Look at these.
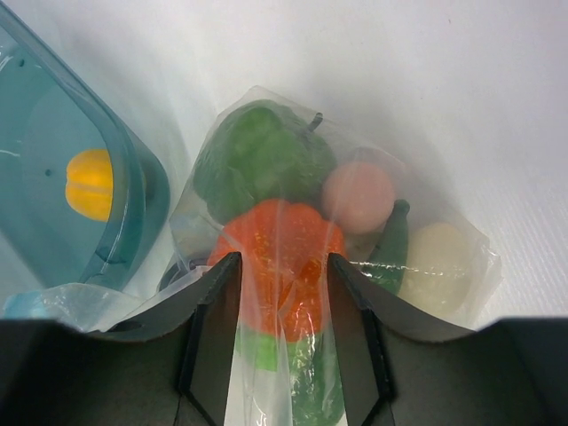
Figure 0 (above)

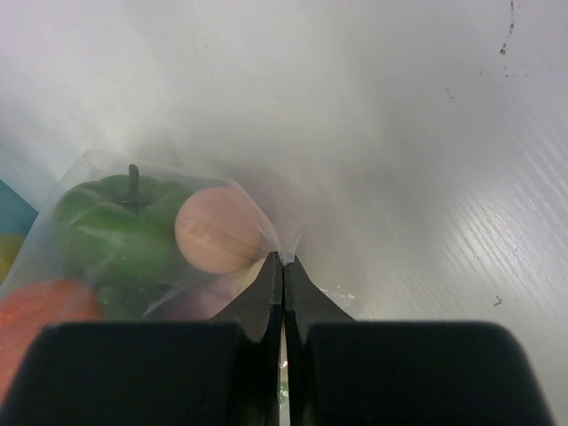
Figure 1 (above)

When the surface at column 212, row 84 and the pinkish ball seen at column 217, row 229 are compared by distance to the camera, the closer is the pinkish ball seen at column 217, row 229.
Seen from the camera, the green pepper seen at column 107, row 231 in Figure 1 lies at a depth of 7.2 in.
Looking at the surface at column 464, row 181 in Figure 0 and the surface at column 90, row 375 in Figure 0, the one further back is the surface at column 464, row 181 in Figure 0.
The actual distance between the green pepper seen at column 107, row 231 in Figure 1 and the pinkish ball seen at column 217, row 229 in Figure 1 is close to 2.4 in.
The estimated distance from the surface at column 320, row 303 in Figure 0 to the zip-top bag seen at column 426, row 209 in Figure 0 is 4.5 in.
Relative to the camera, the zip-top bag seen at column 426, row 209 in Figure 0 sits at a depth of 9.4 in.
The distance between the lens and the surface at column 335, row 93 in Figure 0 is 10.5 in.
